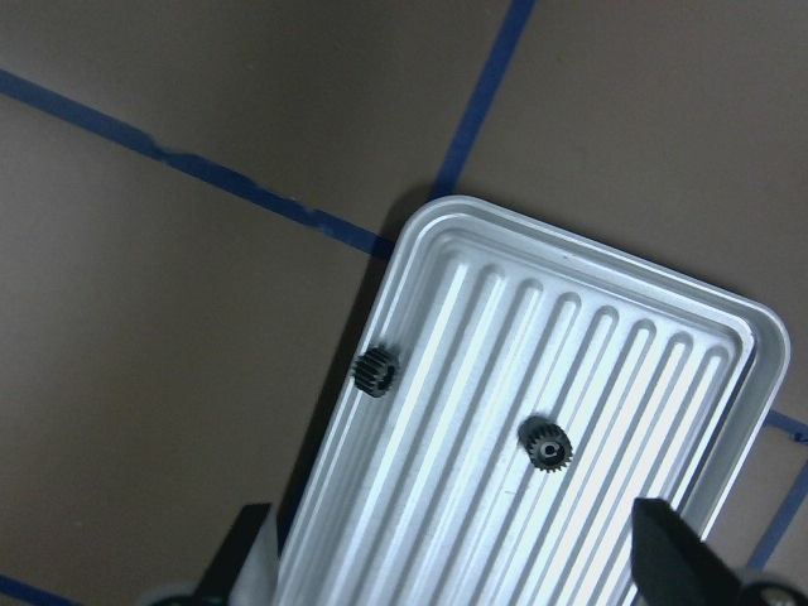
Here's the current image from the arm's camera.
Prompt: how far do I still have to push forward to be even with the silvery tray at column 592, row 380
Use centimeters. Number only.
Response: 13.9

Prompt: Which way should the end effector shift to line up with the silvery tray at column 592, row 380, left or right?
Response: right

